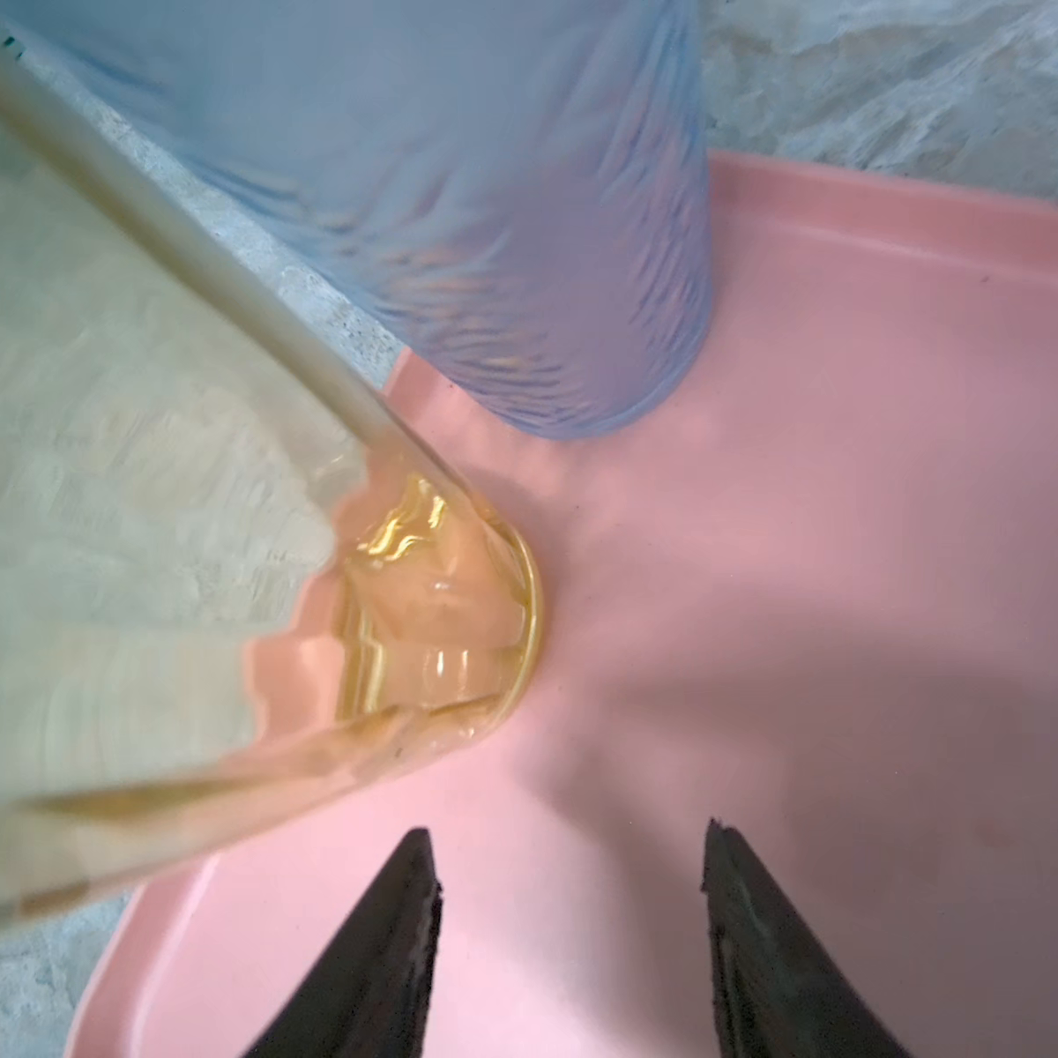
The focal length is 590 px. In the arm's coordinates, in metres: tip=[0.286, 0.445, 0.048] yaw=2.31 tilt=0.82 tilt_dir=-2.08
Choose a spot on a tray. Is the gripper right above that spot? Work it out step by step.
Tray: at (979, 548)
Spot straight below the gripper: (607, 830)
Error right in the picture ≈ 0.076 m
Error up in the picture ≈ 0.051 m
Picture right, in the arm's axes = (cos(yaw), sin(yaw)) = (cos(2.31), sin(2.31)) = (-0.674, 0.739)
Picture up, in the arm's axes = (-sin(yaw), cos(yaw)) = (-0.739, -0.674)
Move = error right * picture right + error up * picture up = 0.076 * (-0.674, 0.739) + 0.051 * (-0.739, -0.674) = (-0.089, 0.022) m
New position = tip + move = (0.286, 0.445) + (-0.089, 0.022) = (0.197, 0.467) m
Length of the move = sqrt((-0.089)^2 + 0.022^2) = 0.092 m
Lined up (within 0.02 m)? 0.092 >= 0.02, so no
